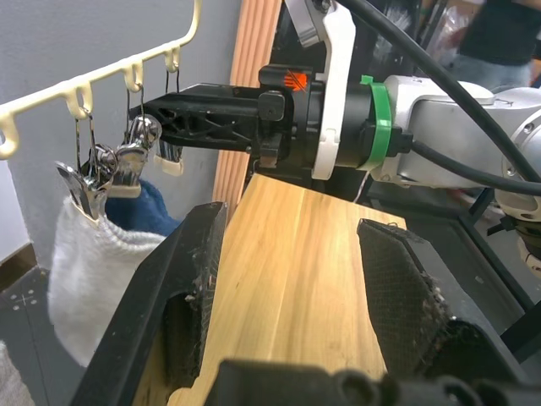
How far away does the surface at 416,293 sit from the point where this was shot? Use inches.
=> ~2.7 inches
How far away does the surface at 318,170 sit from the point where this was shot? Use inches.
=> ~6.7 inches
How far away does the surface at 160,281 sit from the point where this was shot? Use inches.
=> ~2.5 inches
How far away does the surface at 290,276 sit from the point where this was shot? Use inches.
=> ~15.8 inches
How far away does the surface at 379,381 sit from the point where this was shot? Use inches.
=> ~1.9 inches
